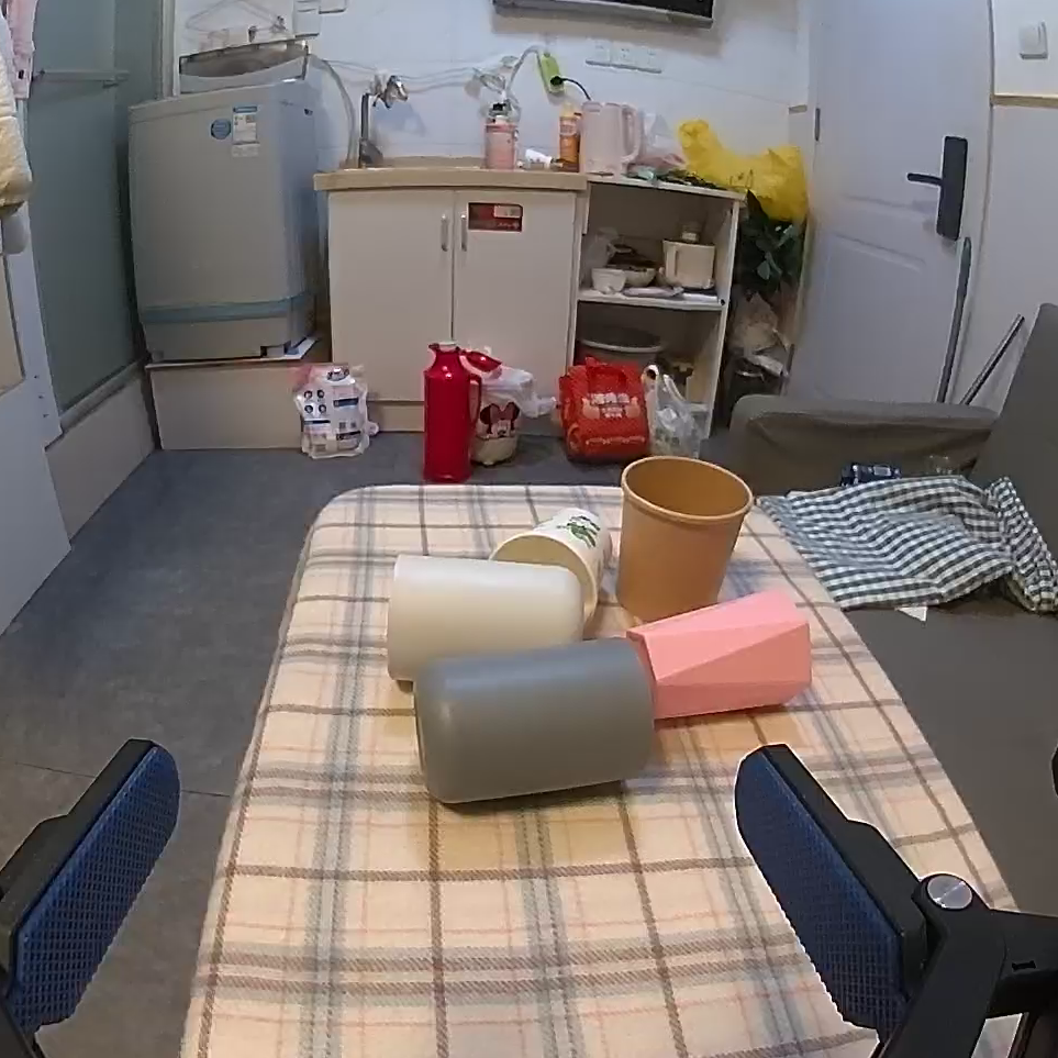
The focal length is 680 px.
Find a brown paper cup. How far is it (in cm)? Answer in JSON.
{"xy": [678, 535], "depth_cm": 39.4}
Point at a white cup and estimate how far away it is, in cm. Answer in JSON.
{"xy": [480, 617], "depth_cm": 34.7}
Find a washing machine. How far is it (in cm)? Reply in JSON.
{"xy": [222, 216], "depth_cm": 159.6}
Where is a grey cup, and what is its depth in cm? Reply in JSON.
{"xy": [535, 722], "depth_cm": 28.6}
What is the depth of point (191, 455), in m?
1.923
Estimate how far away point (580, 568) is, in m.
0.388
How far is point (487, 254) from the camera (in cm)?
175.5
